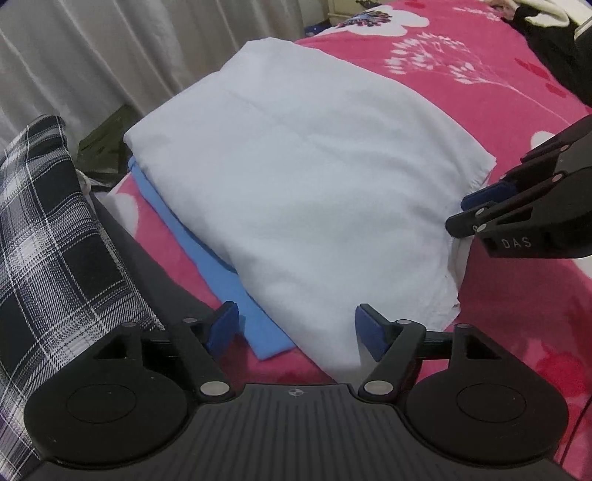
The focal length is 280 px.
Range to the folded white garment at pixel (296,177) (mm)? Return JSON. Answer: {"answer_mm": 182}
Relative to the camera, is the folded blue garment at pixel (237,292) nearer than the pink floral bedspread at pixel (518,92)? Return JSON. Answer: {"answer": true}
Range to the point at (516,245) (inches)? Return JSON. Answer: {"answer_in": 4.2}
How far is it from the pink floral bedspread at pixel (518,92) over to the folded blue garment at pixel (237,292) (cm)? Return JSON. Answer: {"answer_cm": 41.3}
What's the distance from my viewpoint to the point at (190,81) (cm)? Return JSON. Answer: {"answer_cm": 91.9}
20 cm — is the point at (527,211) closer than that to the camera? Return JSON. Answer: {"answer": true}
